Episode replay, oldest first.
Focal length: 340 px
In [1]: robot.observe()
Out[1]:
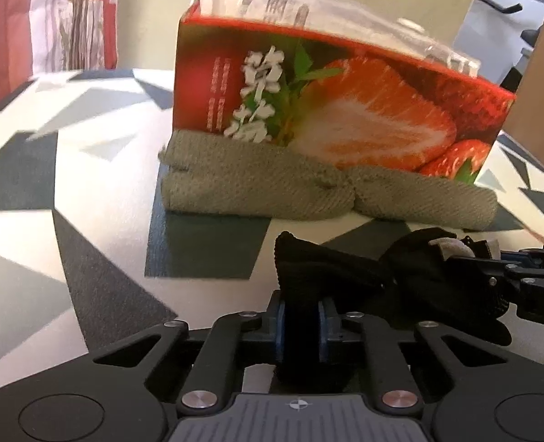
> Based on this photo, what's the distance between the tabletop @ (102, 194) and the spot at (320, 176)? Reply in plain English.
17.1 centimeters or so.
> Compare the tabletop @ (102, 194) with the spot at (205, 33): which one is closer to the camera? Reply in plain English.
The spot at (205, 33), I think.
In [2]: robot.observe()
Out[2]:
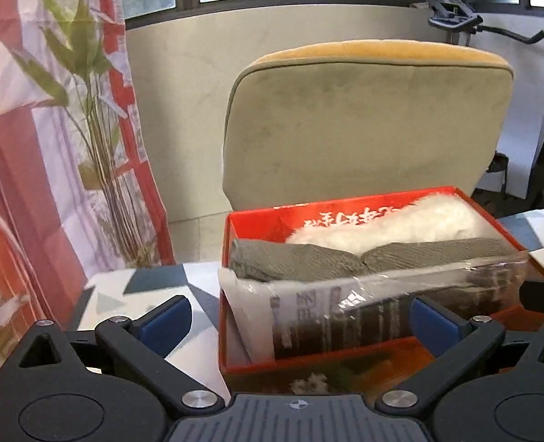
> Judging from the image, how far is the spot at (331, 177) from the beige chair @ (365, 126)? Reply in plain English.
8.9 centimeters or so.
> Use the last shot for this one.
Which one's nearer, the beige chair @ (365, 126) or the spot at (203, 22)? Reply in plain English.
The closer one is the beige chair @ (365, 126).
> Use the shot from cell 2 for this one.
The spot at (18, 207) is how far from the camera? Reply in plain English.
Looks like 36.9 centimeters.
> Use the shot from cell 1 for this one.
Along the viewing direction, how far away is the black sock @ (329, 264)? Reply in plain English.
Its depth is about 15.2 centimeters.
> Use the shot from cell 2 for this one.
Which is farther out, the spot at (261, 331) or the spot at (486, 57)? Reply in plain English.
Probably the spot at (486, 57).
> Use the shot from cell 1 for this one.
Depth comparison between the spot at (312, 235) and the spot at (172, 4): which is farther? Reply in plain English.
It's the spot at (172, 4).
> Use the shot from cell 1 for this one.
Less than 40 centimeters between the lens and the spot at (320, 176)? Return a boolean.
true
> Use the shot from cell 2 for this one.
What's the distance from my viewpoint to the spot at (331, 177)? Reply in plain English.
Its depth is about 45.7 centimeters.
